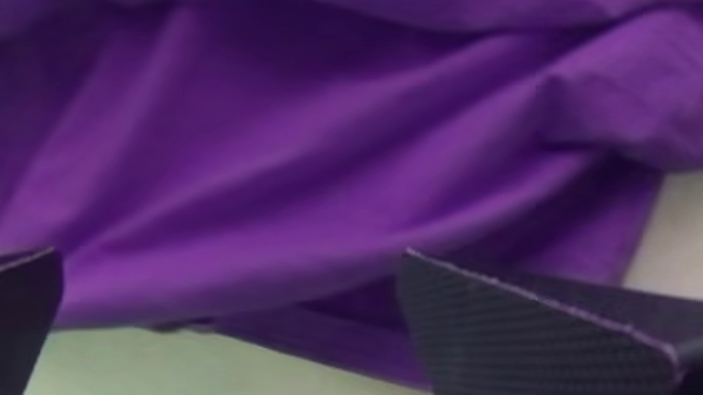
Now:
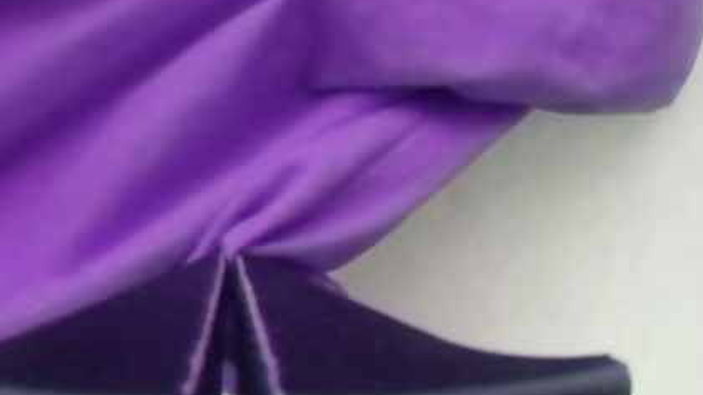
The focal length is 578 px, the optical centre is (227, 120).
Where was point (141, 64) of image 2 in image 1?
[440, 107]
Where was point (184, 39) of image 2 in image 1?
[466, 95]
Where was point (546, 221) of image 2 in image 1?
[676, 258]
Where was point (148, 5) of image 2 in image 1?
[446, 71]
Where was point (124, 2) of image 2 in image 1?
[432, 68]
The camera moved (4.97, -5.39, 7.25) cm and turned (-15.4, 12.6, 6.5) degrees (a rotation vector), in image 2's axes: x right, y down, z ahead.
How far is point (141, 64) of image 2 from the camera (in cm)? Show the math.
Same point in image 1: (440, 107)
Lens distortion: too large to triangulate
Depth by eye ~ 13.4 cm
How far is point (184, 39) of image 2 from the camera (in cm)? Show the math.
Same point in image 1: (466, 95)
Lens distortion: too large to triangulate
Depth by eye ~ 13.6 cm
